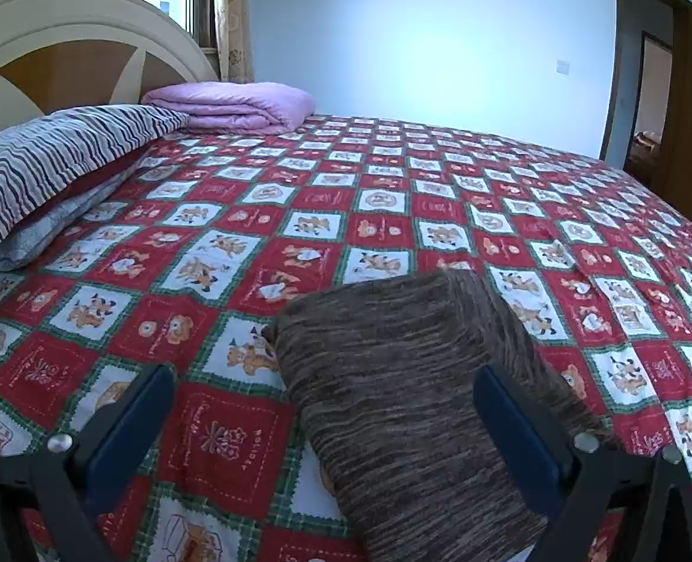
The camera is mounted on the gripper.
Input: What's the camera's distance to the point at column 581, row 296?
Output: 40.6 centimeters
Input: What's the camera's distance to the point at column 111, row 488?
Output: 6.0 centimeters
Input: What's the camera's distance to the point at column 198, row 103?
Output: 94.3 centimeters
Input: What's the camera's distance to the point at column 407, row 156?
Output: 85.4 centimeters
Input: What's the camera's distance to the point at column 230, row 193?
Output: 58.6 centimeters
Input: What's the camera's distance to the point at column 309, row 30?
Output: 182.9 centimeters
